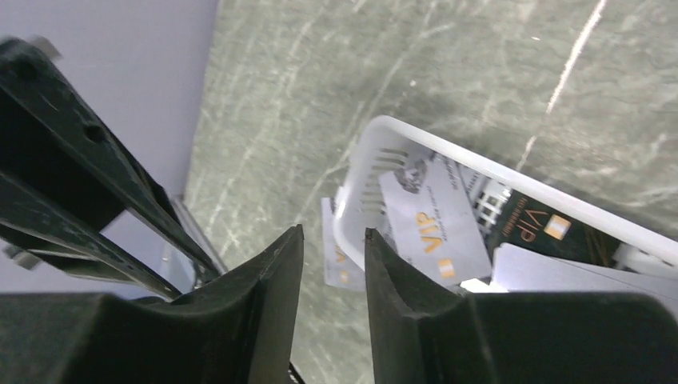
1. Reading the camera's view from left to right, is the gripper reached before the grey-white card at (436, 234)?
yes
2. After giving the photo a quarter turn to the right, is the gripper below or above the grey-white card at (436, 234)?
above
